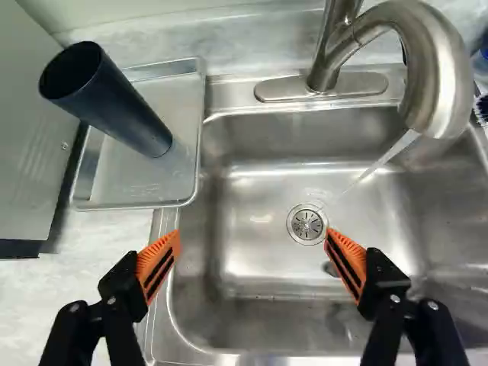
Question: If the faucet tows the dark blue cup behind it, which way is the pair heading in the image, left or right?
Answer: right

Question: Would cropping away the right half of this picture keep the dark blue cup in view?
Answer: yes

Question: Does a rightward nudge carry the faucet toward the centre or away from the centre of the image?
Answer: away from the centre

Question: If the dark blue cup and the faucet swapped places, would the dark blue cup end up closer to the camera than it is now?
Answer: yes

